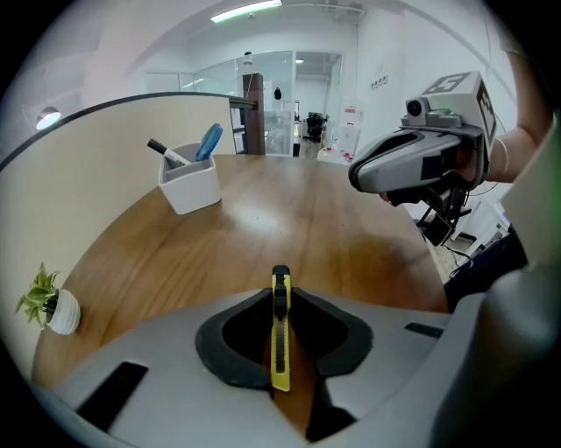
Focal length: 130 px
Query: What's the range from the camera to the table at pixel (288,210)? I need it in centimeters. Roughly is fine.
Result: approximately 20 cm
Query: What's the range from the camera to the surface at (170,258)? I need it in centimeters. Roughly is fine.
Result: approximately 13 cm
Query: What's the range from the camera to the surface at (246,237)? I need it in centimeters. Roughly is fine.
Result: approximately 16 cm
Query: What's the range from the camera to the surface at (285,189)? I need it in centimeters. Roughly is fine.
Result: approximately 25 cm
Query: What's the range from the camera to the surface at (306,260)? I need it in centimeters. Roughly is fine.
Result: approximately 14 cm
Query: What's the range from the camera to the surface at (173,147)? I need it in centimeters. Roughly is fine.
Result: approximately 32 cm
